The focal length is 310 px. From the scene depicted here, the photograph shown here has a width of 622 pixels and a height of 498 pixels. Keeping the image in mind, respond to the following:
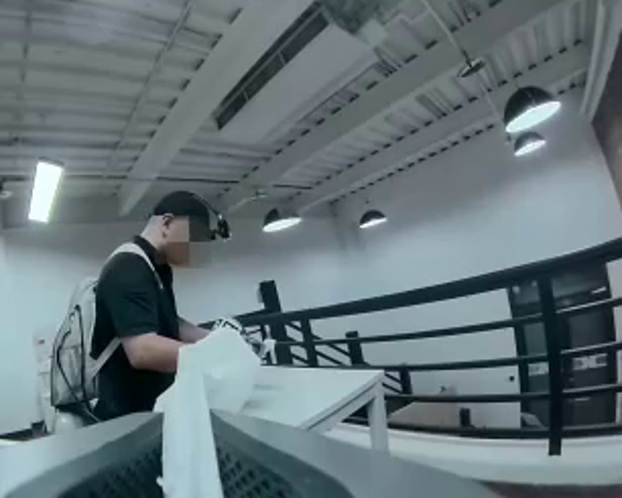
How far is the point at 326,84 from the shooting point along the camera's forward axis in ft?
7.600

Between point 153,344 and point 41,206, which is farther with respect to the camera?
point 41,206

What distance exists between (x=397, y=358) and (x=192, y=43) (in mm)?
5491

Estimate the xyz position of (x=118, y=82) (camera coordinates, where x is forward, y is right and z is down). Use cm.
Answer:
(177.8, -130.4, -127.5)

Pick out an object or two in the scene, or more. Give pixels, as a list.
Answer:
- tissue [202, 450]

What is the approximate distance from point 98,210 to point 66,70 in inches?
90.10

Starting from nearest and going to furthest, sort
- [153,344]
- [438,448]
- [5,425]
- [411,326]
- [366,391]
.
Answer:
[153,344] → [366,391] → [438,448] → [5,425] → [411,326]

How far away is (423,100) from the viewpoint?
375.0 centimetres

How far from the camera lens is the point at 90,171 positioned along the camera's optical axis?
2669 mm

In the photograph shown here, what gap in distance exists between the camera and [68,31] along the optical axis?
119.2cm

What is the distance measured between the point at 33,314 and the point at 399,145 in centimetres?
546.2

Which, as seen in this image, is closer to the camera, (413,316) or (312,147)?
(312,147)

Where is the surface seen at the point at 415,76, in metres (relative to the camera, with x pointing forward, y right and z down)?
(2.825, 1.067, -1.583)

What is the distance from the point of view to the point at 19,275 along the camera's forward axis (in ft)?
7.739

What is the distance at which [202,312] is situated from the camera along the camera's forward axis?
4.149 m

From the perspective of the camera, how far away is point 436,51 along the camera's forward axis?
104.80 inches

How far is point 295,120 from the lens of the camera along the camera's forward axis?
9.058 ft

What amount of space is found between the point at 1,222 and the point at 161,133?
7.369 ft
